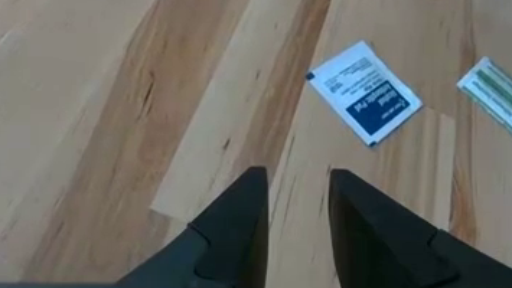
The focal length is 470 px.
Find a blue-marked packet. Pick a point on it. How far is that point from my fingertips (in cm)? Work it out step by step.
Where the fingertips would meet: pixel (307, 193), depth ≈ 11.0 cm
Blue-marked packet: pixel (362, 88), depth ≈ 25.2 cm
Ahead = object depth - fingertip depth = 25.2 - 11.0 = 14.2 cm
Right of the fingertips ≈ 4.3 cm
Down from the fingertips ≈ -3.2 cm
Straight-line distance = sqrt(ahead^2 + right^2 + down^2) = sqrt(14.2^2 + 4.3^2 + (-3.2)^2) = 15.2 cm
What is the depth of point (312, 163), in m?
0.219
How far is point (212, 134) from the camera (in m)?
0.211
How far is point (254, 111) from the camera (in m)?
0.224
